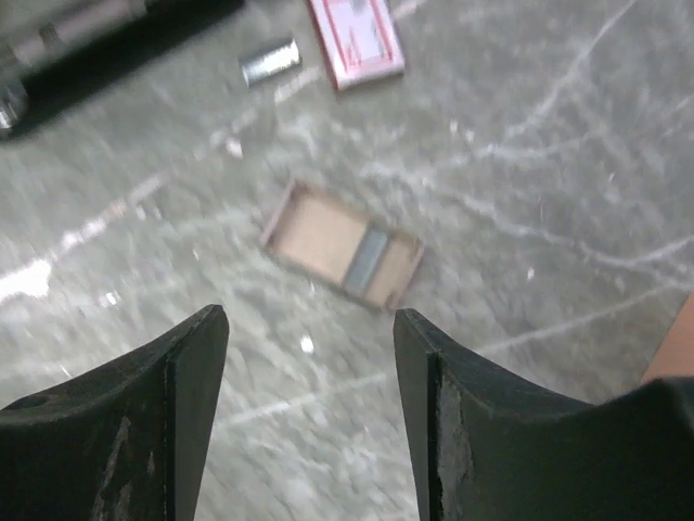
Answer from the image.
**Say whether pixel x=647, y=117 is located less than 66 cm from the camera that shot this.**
yes

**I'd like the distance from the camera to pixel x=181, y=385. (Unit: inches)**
4.1 in

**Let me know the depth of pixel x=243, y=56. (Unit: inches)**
9.9 in

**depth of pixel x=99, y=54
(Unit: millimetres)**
241 mm

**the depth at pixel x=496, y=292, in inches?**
10.5 in

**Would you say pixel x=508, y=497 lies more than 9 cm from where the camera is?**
no

